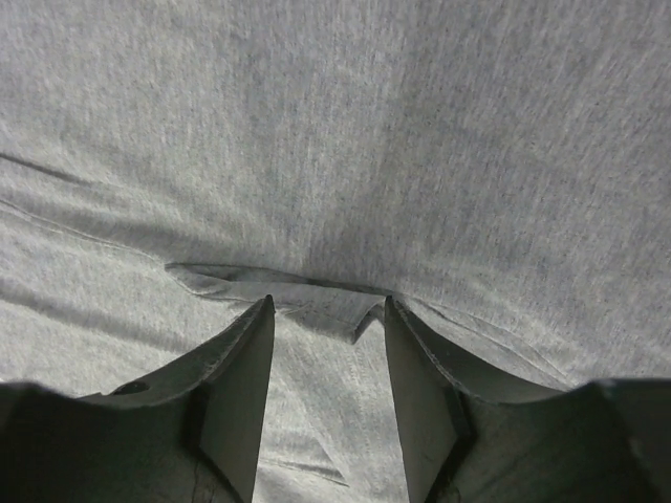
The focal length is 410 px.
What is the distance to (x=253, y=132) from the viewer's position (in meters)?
0.153

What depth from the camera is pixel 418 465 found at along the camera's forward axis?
94 millimetres

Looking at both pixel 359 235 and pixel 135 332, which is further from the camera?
pixel 135 332

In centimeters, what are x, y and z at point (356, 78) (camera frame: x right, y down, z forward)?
(0.8, -5.8, 13.6)

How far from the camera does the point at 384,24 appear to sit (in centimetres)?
12.6

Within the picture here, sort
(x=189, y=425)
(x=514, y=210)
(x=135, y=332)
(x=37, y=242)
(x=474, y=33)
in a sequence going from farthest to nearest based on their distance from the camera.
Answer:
(x=135, y=332)
(x=37, y=242)
(x=514, y=210)
(x=474, y=33)
(x=189, y=425)

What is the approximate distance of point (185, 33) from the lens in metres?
0.139

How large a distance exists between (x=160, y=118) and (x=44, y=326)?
163 mm

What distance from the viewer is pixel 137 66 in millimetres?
148

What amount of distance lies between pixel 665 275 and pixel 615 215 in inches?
1.26

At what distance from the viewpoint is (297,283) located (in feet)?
0.602

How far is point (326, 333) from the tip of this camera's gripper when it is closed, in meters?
0.029

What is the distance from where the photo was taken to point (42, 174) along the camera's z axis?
181 millimetres

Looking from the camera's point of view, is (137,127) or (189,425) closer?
(189,425)

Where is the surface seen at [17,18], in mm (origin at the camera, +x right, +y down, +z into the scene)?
(-115, -85, 148)

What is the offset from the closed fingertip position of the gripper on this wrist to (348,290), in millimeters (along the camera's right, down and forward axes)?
(8, -4, 29)

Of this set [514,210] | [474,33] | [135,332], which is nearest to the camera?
[474,33]

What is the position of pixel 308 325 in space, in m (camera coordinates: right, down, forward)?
(-0.011, 0.031, 0.175)

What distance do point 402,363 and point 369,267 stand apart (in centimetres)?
6.3

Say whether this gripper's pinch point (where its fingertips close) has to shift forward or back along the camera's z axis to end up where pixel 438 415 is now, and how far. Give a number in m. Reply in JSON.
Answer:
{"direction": "back", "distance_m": 0.073}

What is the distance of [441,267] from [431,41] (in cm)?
8.3

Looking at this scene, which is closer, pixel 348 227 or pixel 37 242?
pixel 348 227

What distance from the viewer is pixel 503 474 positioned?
5.5 cm

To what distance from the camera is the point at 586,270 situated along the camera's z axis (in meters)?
0.154

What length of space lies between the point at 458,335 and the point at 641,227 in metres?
0.080

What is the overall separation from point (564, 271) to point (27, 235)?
0.247 metres

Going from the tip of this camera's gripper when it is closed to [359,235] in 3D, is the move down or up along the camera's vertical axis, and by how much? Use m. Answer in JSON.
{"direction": "up", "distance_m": 0.028}
